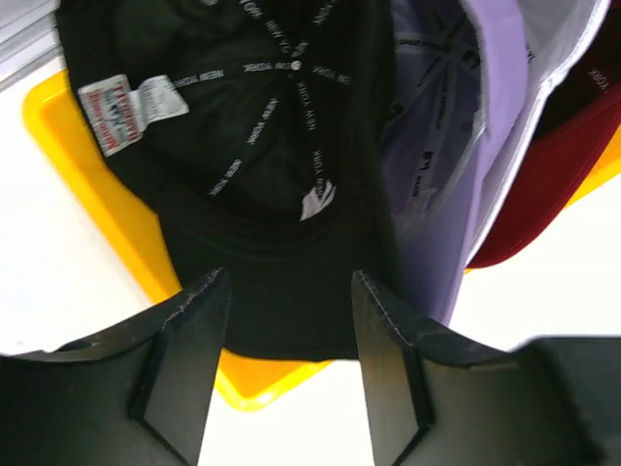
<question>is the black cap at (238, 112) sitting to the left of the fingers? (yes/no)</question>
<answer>Yes</answer>
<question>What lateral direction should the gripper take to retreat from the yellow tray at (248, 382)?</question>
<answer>Right</answer>
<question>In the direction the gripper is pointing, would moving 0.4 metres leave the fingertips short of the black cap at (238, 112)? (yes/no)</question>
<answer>No</answer>
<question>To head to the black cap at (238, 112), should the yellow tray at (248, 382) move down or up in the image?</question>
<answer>Up</answer>
